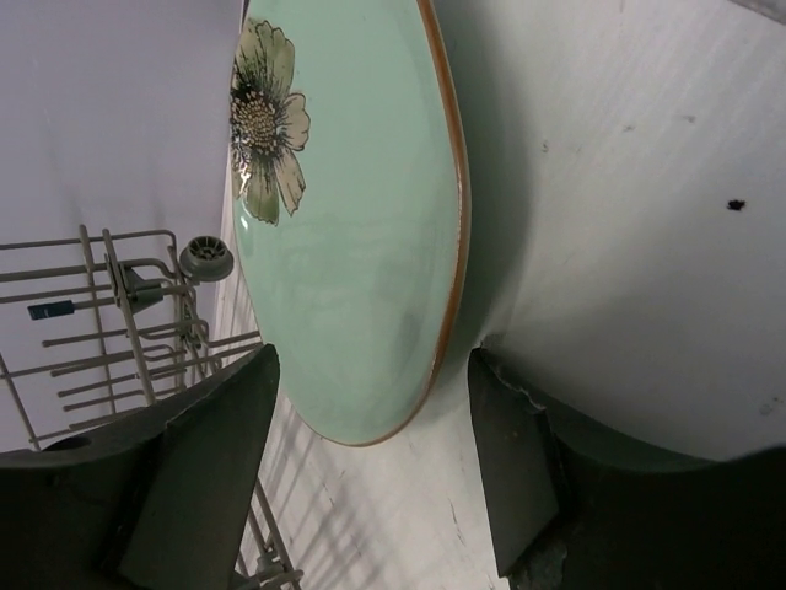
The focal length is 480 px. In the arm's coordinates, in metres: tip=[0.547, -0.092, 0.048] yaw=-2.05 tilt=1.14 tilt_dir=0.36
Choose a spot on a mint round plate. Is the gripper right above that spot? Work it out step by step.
Mint round plate: at (350, 181)
Spot straight below the gripper: (421, 346)
Offset right in the image ≈ -0.054 m
Offset up in the image ≈ 0.053 m
Image right, in the arm's axes = (cos(yaw), sin(yaw)) = (cos(-2.05), sin(-2.05)) = (-0.461, -0.887)
Image up, in the arm's axes = (-sin(yaw), cos(yaw)) = (0.887, -0.461)
Move = offset right × image right + offset up × image up = -0.054 × (-0.461, -0.887) + 0.053 × (0.887, -0.461) = (0.072, 0.023) m
New position = tip + move = (0.547, -0.092) + (0.072, 0.023) = (0.619, -0.069) m
Distance to move = √(0.072² + 0.023²) = 0.076 m
Lined up (within 0.02 m)? 0.076 ≥ 0.02, so no
